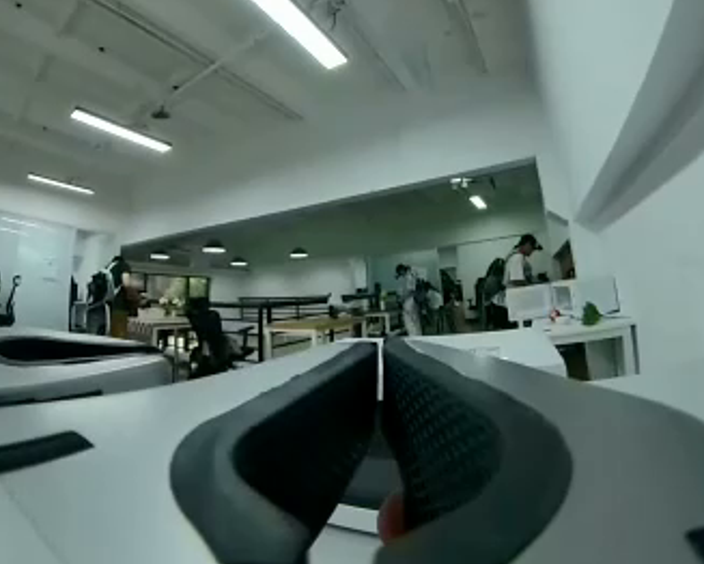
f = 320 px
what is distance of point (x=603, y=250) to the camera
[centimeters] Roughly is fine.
198 centimeters

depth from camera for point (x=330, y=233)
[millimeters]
4913 millimeters

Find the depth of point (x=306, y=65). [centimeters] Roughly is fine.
270 centimeters

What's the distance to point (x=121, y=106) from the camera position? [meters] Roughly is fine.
3.57 meters

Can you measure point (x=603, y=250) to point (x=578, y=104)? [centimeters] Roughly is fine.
134 centimeters

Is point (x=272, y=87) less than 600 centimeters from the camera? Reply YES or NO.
YES

